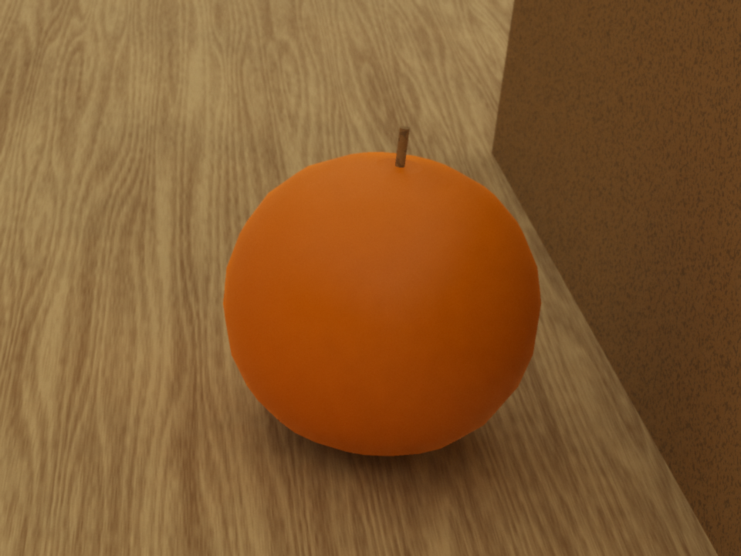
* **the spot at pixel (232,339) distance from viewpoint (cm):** 50.9
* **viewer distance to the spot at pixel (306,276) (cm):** 48.5
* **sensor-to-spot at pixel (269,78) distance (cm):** 83.5
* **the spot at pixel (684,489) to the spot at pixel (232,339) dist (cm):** 12.5
